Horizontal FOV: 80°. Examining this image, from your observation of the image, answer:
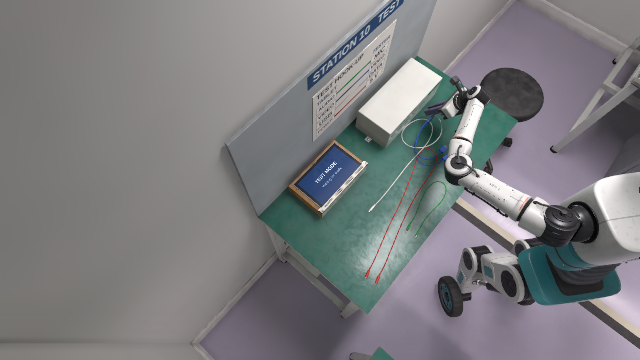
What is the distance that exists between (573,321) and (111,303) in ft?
7.368

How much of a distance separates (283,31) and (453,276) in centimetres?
178.6

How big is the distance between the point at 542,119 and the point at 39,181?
9.222 ft

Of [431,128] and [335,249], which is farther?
[431,128]

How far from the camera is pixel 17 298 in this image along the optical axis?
709mm

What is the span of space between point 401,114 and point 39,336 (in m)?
1.290

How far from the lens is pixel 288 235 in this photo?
1.409 metres

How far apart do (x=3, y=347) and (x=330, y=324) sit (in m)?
1.524

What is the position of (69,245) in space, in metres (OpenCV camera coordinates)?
(-0.481, 0.126, 0.729)

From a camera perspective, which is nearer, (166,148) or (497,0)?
(166,148)

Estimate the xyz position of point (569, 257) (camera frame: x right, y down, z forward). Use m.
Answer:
(0.764, 0.237, 1.162)

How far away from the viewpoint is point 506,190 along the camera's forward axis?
3.615ft

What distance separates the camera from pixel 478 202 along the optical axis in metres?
2.328

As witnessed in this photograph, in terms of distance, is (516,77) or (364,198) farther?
(516,77)

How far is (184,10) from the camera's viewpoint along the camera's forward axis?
591 millimetres

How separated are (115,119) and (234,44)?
0.855 feet

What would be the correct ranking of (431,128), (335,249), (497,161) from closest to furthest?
(335,249)
(431,128)
(497,161)

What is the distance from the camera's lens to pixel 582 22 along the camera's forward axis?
280.6cm

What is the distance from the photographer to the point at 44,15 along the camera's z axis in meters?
0.441

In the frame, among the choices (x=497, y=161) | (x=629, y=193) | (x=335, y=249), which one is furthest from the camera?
(x=497, y=161)

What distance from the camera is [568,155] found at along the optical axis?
2468 millimetres

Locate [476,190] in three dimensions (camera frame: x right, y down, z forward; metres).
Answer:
(0.474, 0.032, 1.148)

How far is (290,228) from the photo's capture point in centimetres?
142.0
